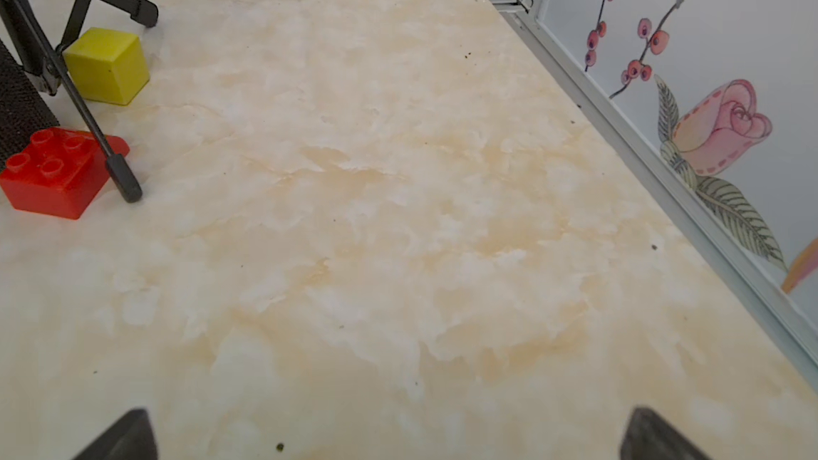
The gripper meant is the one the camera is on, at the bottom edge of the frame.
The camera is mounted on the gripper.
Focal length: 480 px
Along the tool axis, the yellow cube seen at 109,63 sits beyond the tool tip by 20 centimetres.
Centering the claw on the yellow cube seen at 109,63 means moving it 16 centimetres to the left and 2 centimetres up.
